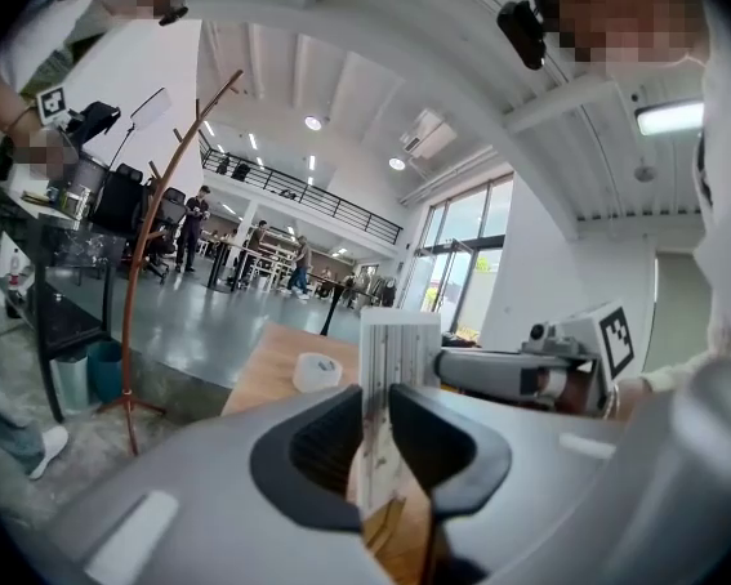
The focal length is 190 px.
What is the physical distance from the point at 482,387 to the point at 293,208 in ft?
20.796

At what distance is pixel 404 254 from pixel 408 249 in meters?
0.242

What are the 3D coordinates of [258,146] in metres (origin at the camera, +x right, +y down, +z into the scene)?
(-3.391, -4.570, 4.822)

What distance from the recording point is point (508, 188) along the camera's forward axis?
3539 millimetres

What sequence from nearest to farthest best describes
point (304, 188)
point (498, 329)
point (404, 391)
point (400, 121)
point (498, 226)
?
point (404, 391) < point (498, 329) < point (498, 226) < point (400, 121) < point (304, 188)

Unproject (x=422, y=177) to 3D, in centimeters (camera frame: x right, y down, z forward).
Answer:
(189.9, -391.5, 584.9)

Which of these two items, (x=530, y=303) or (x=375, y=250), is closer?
(x=530, y=303)

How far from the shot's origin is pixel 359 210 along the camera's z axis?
622.1cm

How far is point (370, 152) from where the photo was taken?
18.665ft

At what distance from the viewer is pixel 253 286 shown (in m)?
4.012

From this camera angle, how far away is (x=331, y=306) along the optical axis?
1.983m

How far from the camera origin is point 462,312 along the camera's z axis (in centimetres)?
398.1

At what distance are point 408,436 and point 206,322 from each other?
206.3cm

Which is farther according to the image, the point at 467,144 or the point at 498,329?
the point at 467,144

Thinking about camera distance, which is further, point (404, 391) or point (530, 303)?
point (530, 303)

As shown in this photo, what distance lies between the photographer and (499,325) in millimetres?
2806

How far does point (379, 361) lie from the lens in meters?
0.107

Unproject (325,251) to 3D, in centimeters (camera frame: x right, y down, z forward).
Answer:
(-139.6, -141.5, 663.5)

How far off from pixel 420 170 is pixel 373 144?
1.731 meters

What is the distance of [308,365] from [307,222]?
19.750 feet

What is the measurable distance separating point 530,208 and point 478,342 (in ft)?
8.580

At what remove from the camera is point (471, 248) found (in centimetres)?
411.0

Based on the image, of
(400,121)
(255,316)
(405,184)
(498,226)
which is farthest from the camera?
(405,184)
